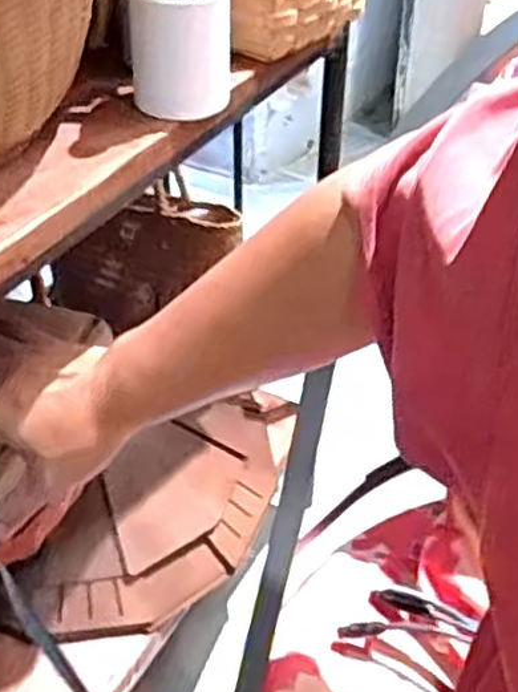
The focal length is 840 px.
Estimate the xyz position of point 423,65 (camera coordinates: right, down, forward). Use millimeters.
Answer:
(398, -683, 2012)

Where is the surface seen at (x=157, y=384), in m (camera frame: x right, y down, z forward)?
(-0.062, 0.023, 0.507)

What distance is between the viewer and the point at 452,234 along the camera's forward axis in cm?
30.5

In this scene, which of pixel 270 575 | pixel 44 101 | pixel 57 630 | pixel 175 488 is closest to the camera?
pixel 44 101

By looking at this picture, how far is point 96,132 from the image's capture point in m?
0.530

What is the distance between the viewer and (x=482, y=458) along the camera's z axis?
318 millimetres

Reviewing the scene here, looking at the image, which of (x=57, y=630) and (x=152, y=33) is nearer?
(x=152, y=33)

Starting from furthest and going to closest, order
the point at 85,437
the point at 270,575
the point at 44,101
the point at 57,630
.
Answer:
the point at 57,630 > the point at 270,575 > the point at 85,437 > the point at 44,101

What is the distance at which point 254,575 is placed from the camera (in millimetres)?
1074

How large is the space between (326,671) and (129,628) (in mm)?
269

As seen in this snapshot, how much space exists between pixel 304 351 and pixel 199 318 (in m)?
0.063

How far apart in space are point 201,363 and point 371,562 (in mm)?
270

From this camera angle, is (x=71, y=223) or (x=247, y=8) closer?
(x=71, y=223)

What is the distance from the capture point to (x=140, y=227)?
932 millimetres

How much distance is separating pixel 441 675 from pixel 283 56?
1.507ft

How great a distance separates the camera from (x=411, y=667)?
1.988ft

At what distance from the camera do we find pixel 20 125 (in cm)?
47.7

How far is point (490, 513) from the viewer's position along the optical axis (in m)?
0.322

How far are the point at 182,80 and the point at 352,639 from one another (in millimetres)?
405

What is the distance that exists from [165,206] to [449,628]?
1.745 ft

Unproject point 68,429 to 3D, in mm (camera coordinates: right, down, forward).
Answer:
(-123, 53, 537)

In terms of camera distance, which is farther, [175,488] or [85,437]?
[175,488]

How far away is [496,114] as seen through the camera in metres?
0.335
